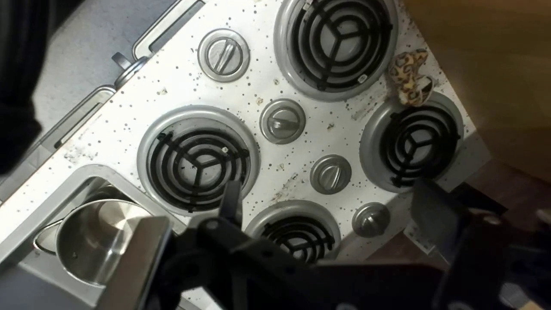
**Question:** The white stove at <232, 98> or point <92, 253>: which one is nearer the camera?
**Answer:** white stove at <232, 98>

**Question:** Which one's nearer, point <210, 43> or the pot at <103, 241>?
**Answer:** point <210, 43>

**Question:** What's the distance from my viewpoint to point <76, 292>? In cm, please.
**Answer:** 43.2

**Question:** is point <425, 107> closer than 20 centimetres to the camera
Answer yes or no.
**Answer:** no

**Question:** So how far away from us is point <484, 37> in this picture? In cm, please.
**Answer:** 27.5

